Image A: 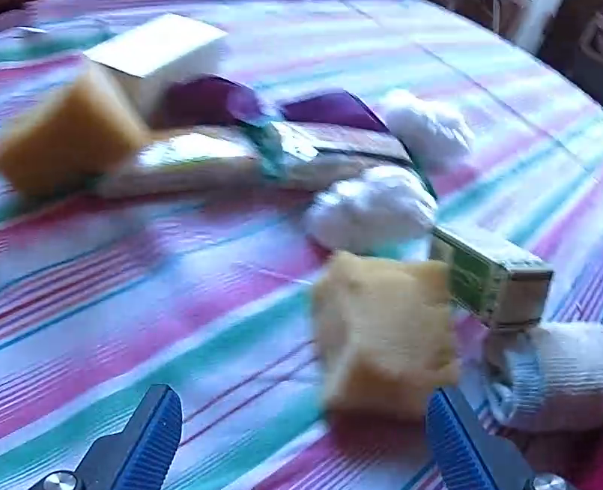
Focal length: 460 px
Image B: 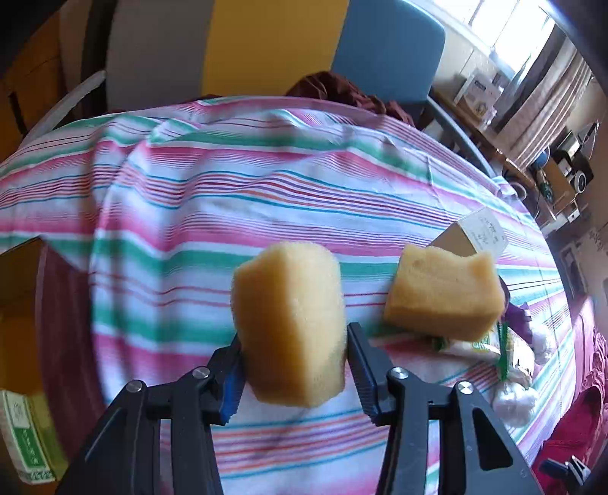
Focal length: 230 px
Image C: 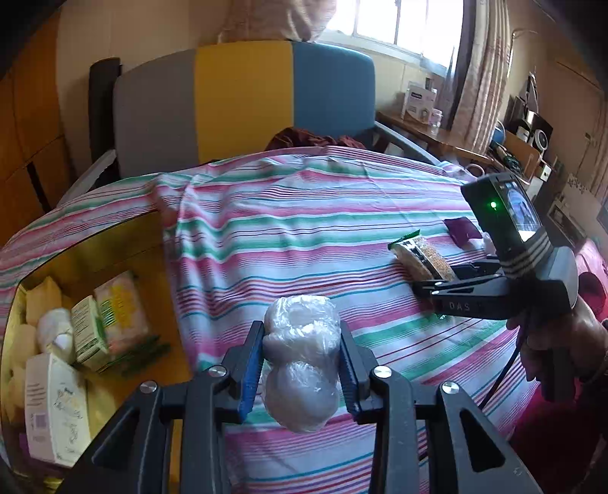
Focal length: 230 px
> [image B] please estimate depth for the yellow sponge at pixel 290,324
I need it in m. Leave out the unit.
0.080
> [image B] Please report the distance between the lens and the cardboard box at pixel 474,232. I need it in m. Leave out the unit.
0.160
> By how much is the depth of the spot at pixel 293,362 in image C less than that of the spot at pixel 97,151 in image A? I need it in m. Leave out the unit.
0.123
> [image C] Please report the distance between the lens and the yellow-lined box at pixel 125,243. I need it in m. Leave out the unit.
0.228
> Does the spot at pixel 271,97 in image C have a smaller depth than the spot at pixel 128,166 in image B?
no
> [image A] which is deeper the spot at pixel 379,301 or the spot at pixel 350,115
spot at pixel 350,115
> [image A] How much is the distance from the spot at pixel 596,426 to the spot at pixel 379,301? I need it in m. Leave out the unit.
0.122
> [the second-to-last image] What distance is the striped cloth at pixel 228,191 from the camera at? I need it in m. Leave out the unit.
0.166
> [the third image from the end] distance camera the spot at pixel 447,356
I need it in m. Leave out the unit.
0.184
